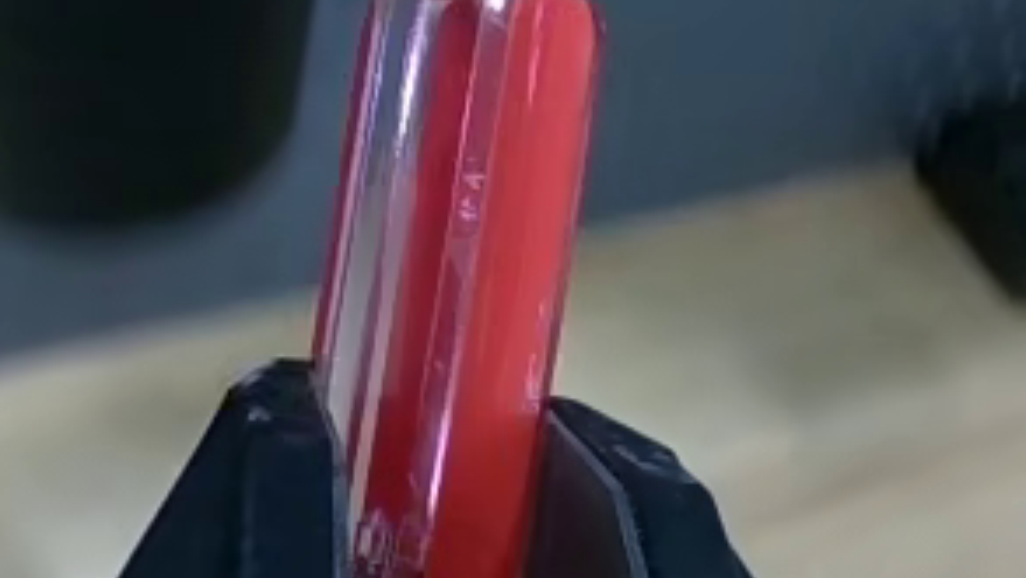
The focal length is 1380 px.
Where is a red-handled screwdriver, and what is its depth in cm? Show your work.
Location: (449, 359)
Endpoints: (321, 377), (539, 411)
Apparent size = sqrt((539 - 321)^2 + (411 - 377)^2) = 221 px
Real size ≈ 2.0 cm
Distance = focal length * real size / apparent size = 1380 * 2.0 / 221 = 12.5 cm
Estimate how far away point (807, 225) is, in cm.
51.5
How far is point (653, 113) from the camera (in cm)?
43.9
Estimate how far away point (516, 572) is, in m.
0.122
